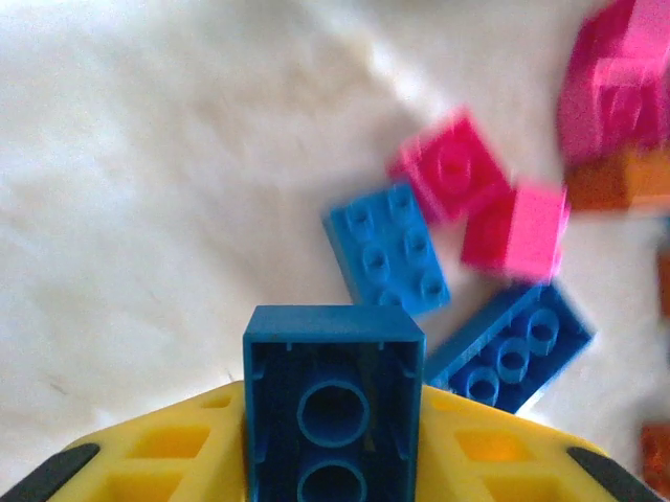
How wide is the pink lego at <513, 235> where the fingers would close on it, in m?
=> Somewhere near 0.03 meters.
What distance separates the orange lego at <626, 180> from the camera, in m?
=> I'd estimate 0.15 meters.
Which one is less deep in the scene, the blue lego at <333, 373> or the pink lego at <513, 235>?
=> Pretty sure it's the blue lego.
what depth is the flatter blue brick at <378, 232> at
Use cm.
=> Roughly 15 centimeters.
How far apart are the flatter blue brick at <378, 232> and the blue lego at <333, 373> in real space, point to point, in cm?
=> I'd say 8 centimeters.
